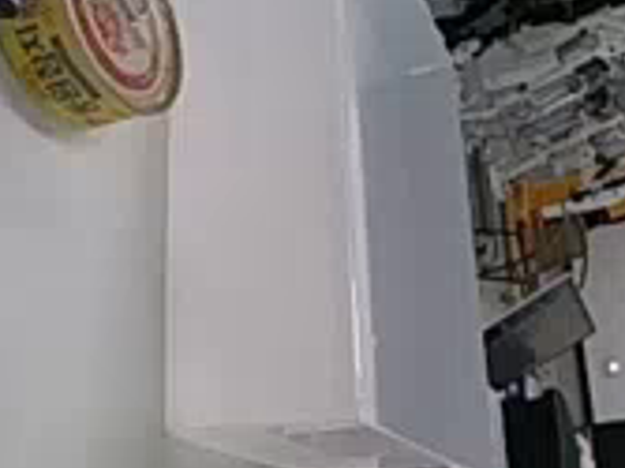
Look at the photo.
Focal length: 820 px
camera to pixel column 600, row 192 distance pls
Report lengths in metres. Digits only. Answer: 6.027
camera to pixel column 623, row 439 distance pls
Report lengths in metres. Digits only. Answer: 8.568
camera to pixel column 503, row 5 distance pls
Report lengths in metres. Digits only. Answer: 3.100
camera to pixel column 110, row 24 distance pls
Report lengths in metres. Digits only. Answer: 0.309
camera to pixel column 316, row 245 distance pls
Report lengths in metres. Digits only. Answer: 0.335
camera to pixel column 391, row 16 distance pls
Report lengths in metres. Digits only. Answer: 0.601
